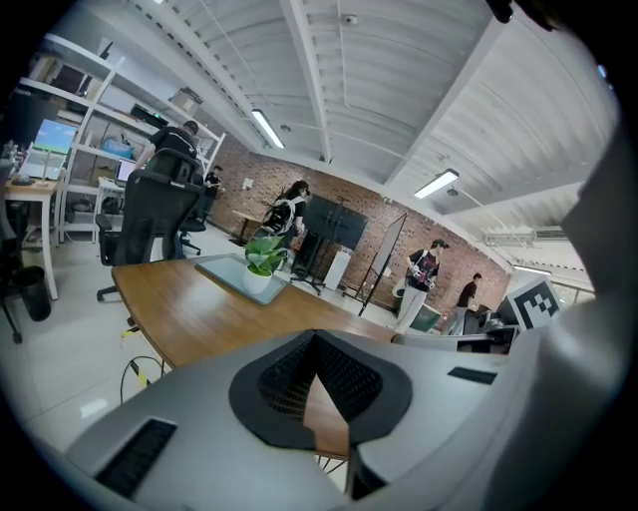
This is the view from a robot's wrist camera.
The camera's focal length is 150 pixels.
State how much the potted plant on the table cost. I can't tell the plant's price from a photo.
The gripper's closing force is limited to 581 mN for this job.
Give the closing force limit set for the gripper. 581 mN
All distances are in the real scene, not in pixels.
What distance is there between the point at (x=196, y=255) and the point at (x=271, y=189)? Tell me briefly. ~2.53 metres
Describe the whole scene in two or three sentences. A wide, fisheye view shows an office or workshop with a white ceiling, a brick wall and several people standing around. A wooden table with a potted green plant on a mat sits in the middle, with black office chairs and white shelves to the left. Grey and black parts of the gripper fill the bottom of the view.
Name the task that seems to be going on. Possibly handling the potted plant; it's unclear.
